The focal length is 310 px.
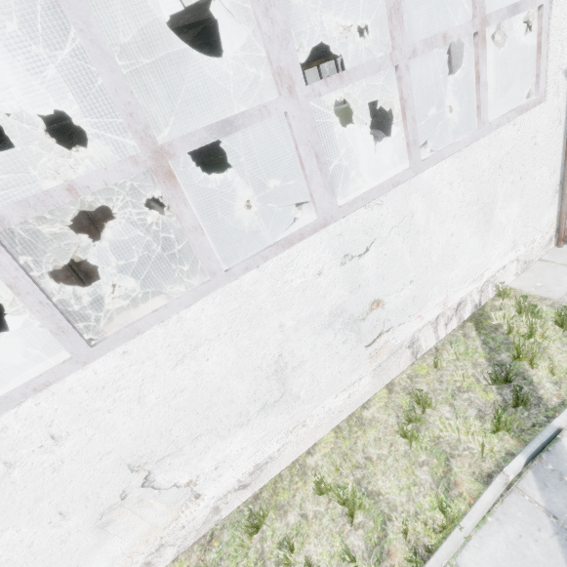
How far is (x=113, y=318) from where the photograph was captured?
28.9 ft

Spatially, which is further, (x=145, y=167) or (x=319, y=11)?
(x=319, y=11)

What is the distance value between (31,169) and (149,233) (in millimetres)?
2743

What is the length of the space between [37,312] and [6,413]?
84cm

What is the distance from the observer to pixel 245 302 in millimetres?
3144

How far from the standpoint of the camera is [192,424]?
326 centimetres

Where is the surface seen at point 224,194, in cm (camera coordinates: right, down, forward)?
(-258, -392, 1387)

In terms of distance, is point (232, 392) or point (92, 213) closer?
point (232, 392)

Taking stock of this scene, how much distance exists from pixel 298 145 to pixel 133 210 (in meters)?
6.68

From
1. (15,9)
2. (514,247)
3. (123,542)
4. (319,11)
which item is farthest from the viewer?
(319,11)

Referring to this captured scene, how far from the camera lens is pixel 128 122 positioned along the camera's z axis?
91.0 inches

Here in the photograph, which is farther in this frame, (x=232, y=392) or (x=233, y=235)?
(x=233, y=235)

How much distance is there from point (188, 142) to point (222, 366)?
212cm

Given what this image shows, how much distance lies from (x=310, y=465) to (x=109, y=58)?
460 centimetres

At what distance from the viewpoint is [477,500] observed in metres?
3.03

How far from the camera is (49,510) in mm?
2806

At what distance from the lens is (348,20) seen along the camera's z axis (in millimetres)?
12320

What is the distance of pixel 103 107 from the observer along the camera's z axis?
16.6 meters

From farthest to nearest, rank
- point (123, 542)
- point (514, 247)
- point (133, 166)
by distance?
point (514, 247)
point (123, 542)
point (133, 166)

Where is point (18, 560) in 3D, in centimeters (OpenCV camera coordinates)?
(-238, 249, 280)

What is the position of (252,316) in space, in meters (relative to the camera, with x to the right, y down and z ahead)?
(-0.32, 0.34, 3.23)

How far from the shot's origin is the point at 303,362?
3.75 m

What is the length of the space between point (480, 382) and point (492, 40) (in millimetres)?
9992
